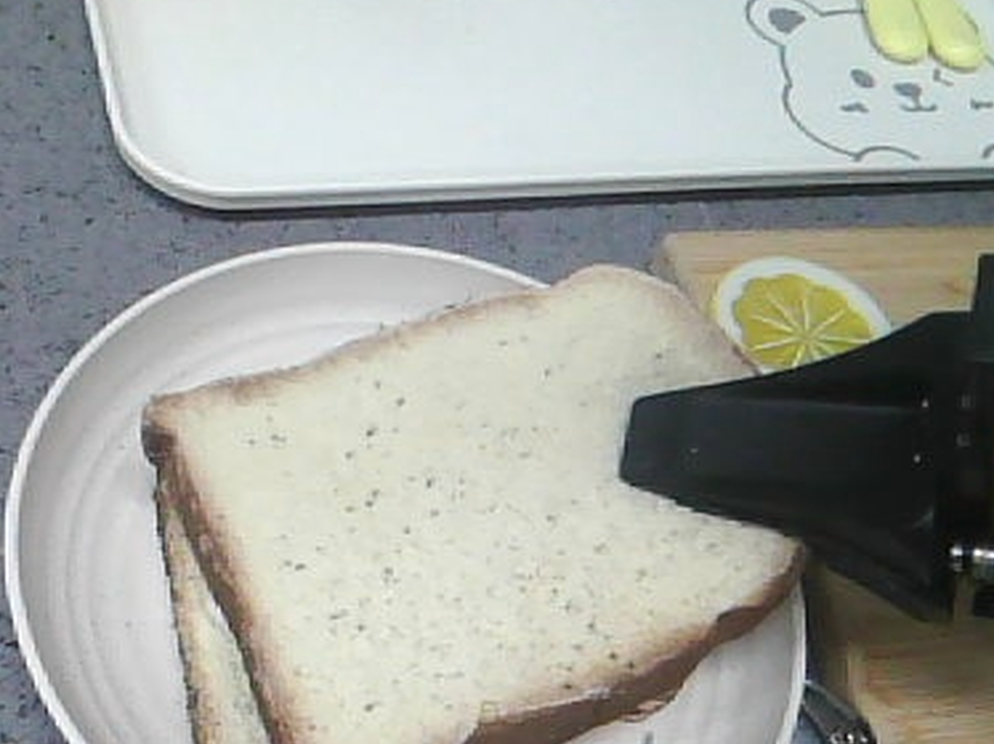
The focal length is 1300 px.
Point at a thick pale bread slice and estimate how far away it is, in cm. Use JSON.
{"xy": [439, 577], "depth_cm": 29.3}
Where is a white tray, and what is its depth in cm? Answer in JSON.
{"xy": [269, 81], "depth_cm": 44.1}
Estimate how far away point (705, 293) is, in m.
0.400
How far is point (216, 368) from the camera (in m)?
0.359
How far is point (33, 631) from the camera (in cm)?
29.0
